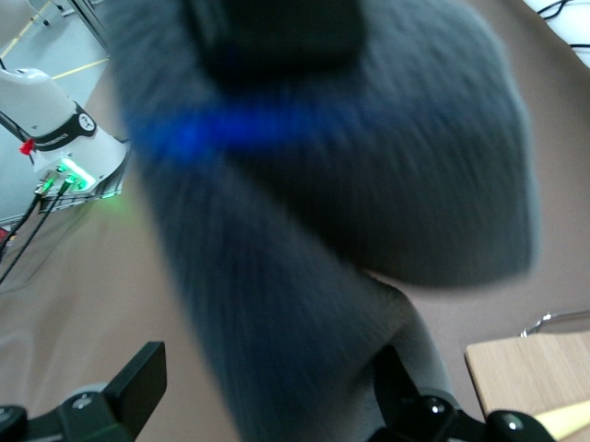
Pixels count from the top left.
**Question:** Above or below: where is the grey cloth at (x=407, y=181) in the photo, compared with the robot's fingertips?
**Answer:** above

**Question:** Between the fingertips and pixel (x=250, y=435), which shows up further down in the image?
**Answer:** pixel (x=250, y=435)

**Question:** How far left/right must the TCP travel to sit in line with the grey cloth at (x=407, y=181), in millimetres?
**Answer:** right 44

